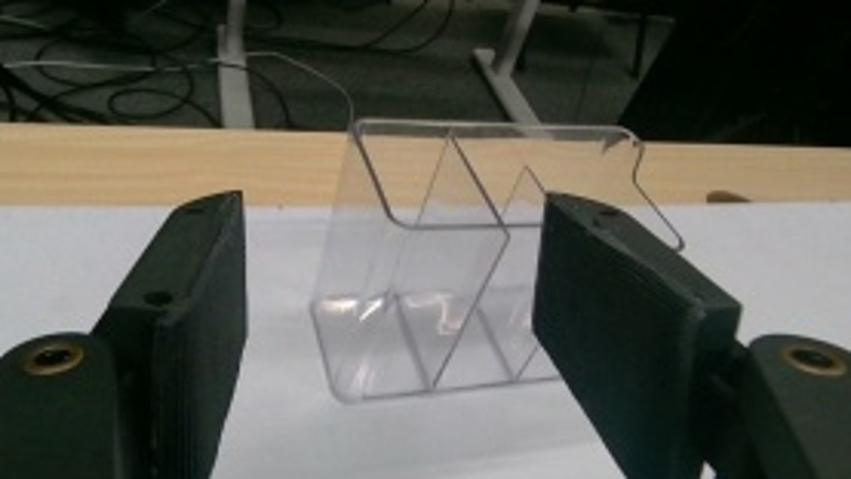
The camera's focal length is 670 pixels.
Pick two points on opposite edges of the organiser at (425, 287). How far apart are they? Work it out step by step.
Actual span ≈ 11.8 cm
Edges: (496, 124), (496, 385)
Span in pixels = 385 − 124 = 261 px
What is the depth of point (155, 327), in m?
0.074
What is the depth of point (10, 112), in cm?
138.8
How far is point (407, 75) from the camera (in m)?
1.809
